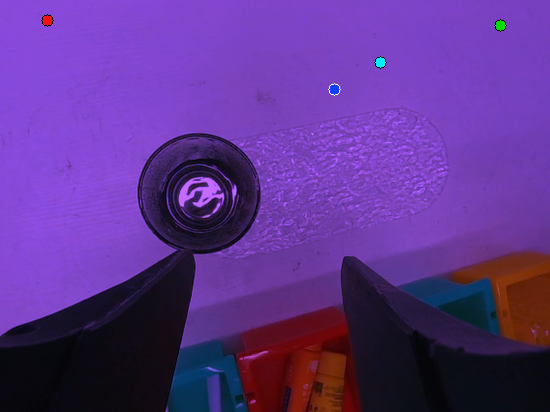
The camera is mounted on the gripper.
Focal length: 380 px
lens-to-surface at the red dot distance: 34.6 centimeters.
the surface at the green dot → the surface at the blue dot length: 22.2 centimeters.
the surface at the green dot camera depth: 44.0 centimeters.
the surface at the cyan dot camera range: 41.0 centimeters.
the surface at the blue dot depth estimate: 39.9 centimeters.
